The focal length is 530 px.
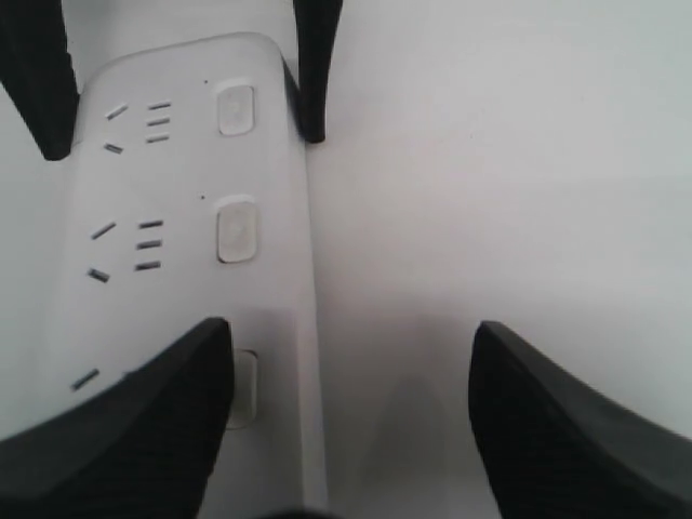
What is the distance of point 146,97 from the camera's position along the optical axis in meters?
0.17

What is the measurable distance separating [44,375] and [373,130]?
0.12m

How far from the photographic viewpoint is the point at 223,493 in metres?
0.12

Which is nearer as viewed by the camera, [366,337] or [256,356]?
[256,356]

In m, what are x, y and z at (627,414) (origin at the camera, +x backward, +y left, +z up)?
(-0.079, -0.042, -0.026)

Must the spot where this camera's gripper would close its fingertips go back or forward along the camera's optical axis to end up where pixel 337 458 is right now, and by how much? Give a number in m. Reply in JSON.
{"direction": "forward", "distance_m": 0.024}

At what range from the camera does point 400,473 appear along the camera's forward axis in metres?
0.14

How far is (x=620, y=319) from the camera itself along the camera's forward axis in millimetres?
145

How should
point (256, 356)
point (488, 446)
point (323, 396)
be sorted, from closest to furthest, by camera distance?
point (488, 446) < point (256, 356) < point (323, 396)

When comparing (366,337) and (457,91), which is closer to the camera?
(366,337)

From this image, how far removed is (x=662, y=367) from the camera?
13.9cm

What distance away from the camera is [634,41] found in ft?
0.59

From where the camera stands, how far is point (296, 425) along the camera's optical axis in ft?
0.40

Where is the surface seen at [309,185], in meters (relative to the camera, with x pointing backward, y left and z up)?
(-0.178, 0.012, 0.017)

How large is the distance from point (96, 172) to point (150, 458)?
0.11 metres

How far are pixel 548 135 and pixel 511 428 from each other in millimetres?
106

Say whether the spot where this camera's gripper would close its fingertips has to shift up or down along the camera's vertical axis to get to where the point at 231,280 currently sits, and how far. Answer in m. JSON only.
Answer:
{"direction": "up", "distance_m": 0.022}

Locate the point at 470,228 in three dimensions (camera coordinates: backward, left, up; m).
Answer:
(-0.162, -0.038, 0.002)

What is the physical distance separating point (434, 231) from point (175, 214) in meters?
0.08

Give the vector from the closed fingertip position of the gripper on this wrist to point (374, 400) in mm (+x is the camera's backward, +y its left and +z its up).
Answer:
(-28, -7, -12)

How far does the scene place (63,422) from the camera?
2.88 inches

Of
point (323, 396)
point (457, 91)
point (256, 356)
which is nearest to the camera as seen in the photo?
point (256, 356)

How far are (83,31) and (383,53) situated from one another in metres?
0.13

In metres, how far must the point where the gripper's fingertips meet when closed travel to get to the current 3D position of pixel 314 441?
0.02

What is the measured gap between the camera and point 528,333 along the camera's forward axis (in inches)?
5.81

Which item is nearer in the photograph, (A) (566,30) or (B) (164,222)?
(B) (164,222)

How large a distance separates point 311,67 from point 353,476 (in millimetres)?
114
